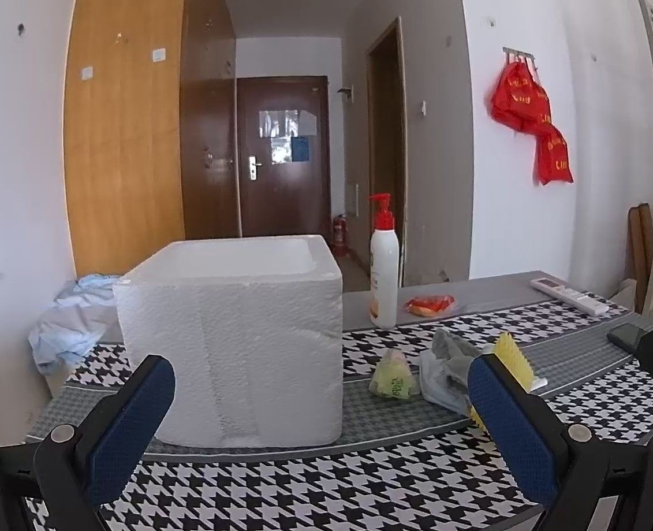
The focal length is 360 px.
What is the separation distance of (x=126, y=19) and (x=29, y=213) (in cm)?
93.7

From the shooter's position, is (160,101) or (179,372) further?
(160,101)

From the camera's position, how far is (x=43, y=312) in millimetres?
1076

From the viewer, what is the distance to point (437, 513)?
20.9cm

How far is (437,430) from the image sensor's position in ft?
0.991

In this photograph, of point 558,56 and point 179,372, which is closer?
point 179,372

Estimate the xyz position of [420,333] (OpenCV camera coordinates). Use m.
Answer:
(0.138, 0.100, 0.506)

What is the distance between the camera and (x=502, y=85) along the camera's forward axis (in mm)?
1291

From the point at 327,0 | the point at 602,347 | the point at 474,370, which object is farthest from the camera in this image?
the point at 327,0

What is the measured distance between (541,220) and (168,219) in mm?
1769

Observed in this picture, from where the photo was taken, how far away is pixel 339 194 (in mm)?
4003

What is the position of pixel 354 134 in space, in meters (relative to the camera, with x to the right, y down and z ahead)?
(0.286, -1.303, 3.370)

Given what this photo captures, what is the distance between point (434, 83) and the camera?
166.5cm

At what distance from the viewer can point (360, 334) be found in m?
0.510

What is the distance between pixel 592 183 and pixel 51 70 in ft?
9.132

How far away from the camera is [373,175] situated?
2.898 m

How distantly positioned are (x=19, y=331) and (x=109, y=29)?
132.0 cm

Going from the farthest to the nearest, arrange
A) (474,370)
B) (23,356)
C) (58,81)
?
1. (58,81)
2. (23,356)
3. (474,370)

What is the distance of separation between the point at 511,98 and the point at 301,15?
257.7 centimetres

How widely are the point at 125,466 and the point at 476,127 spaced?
1639 mm

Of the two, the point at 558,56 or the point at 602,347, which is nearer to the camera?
the point at 602,347

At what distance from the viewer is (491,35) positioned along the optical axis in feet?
4.201

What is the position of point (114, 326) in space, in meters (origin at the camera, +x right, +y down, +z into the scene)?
(-0.365, 0.108, 0.529)
